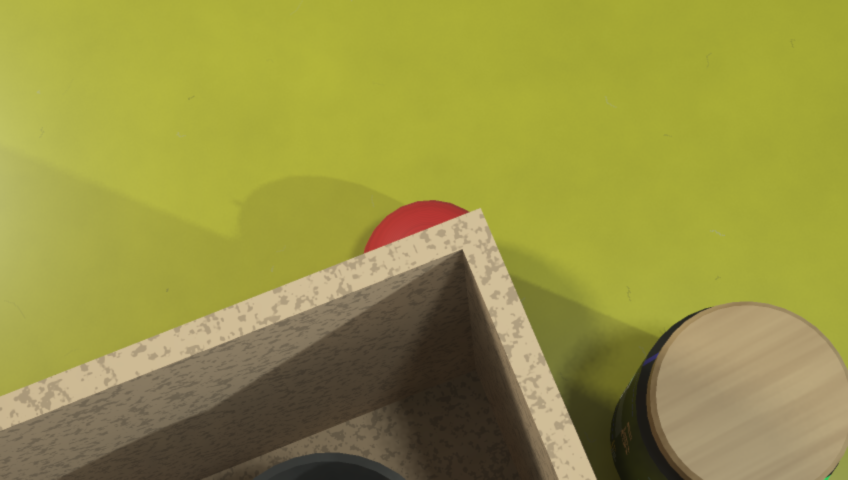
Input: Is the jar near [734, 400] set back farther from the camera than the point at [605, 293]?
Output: no
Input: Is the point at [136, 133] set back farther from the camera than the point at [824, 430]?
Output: yes
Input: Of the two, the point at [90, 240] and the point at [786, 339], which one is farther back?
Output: the point at [90, 240]
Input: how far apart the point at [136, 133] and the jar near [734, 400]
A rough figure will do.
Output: 347 millimeters
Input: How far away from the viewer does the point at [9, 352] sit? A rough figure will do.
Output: 596 millimeters
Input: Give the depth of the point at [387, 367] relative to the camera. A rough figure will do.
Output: 492 millimeters
